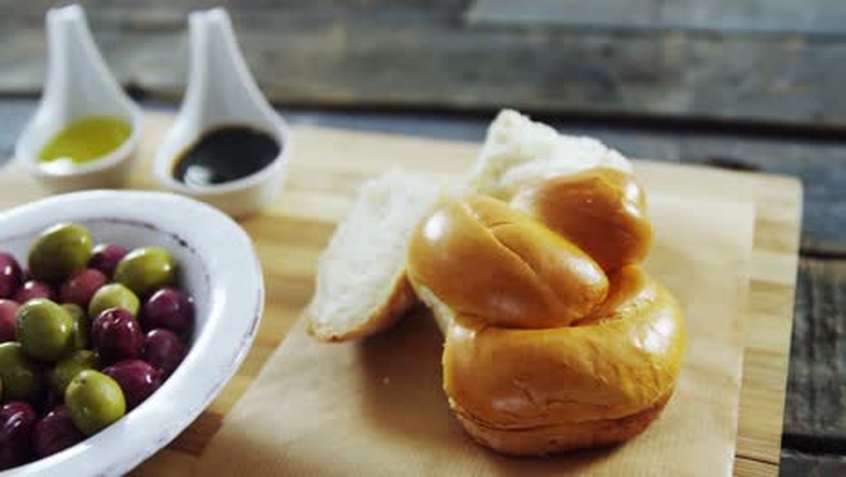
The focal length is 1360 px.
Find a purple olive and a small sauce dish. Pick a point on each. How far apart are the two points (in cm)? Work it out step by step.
Purple olive: at (136, 380), depth ~ 46.5 cm
Small sauce dish: at (223, 127), depth ~ 64.8 cm
Offset across the image ~ 10.1 cm
Depth offset = 64.8 - 46.5 = 18.3 cm
Total distance = sqrt(offset across the image**2 + depth offset**2) = sqrt(10.1**2 + 18.3**2) = 20.9 cm
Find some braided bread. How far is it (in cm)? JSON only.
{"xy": [550, 313], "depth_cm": 46.0}
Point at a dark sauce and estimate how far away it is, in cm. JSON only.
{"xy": [226, 156], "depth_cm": 63.3}
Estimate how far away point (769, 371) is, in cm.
50.8
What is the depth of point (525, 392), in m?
0.454
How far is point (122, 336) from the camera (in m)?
0.475
